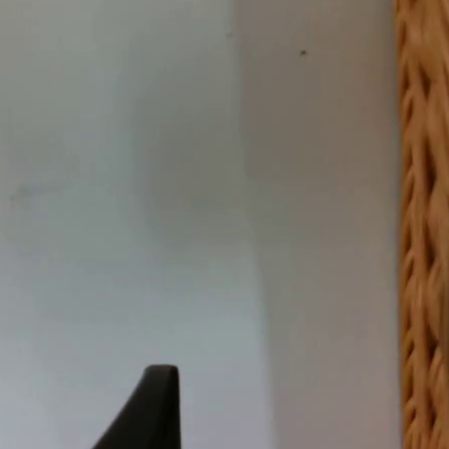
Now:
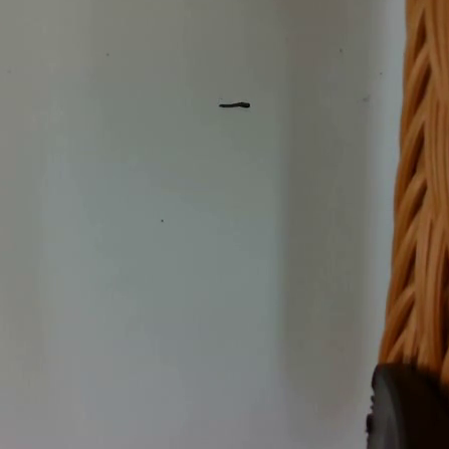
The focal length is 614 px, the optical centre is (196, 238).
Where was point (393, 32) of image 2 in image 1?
out of view
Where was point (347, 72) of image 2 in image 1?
out of view
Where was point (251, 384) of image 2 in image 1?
out of view
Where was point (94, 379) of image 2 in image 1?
out of view
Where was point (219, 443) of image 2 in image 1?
out of view
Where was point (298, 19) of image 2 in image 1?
out of view
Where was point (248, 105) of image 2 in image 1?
out of view
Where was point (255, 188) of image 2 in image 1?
out of view
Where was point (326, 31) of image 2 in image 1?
out of view
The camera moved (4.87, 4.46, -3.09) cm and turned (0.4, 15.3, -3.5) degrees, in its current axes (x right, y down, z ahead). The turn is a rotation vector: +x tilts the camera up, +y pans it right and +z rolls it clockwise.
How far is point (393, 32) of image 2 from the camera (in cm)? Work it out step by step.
Same point in image 1: out of view, so can't triangulate
Depth ~ 28.6 cm
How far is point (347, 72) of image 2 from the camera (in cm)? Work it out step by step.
Same point in image 1: out of view, so can't triangulate
Depth ~ 27.9 cm
